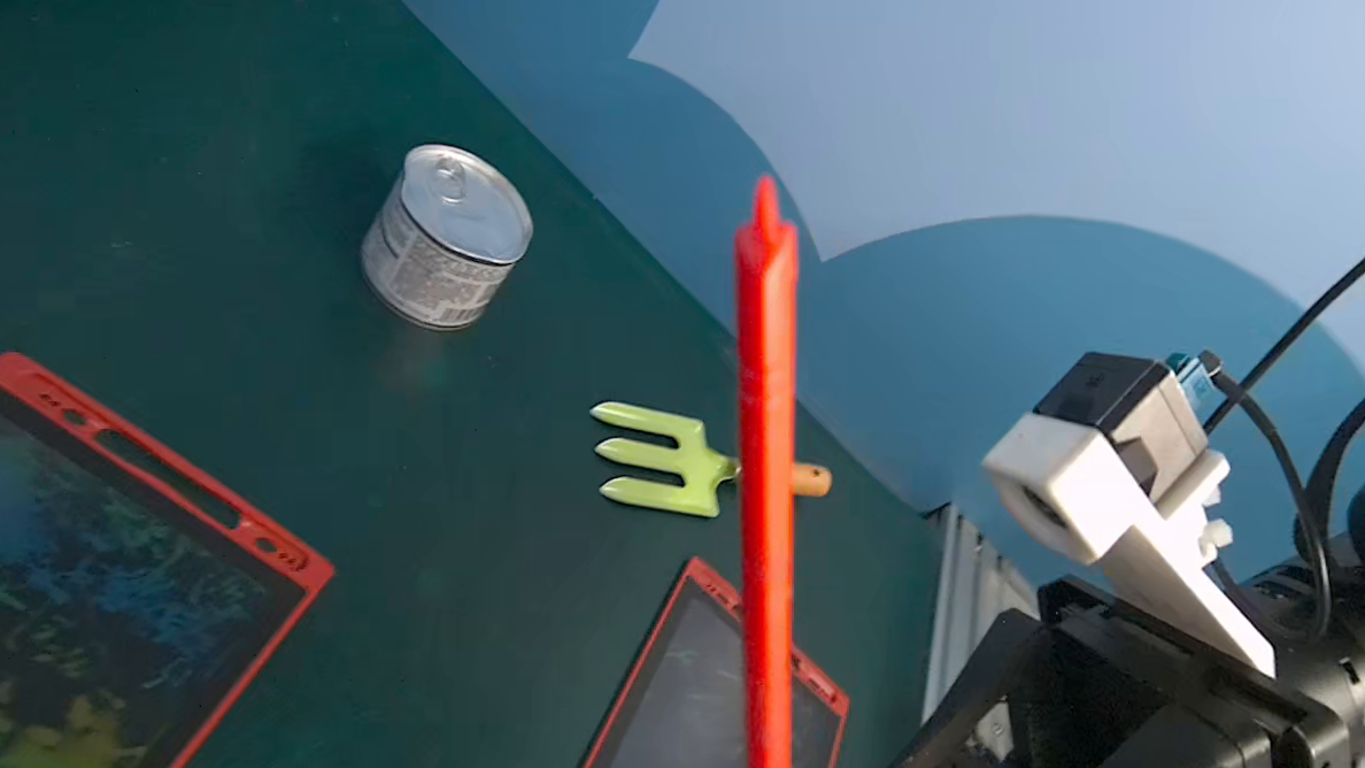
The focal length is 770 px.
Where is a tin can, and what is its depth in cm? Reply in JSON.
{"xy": [447, 238], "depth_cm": 39.6}
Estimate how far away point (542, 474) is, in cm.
43.8
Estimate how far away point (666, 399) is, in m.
0.539
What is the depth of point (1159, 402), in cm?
19.6
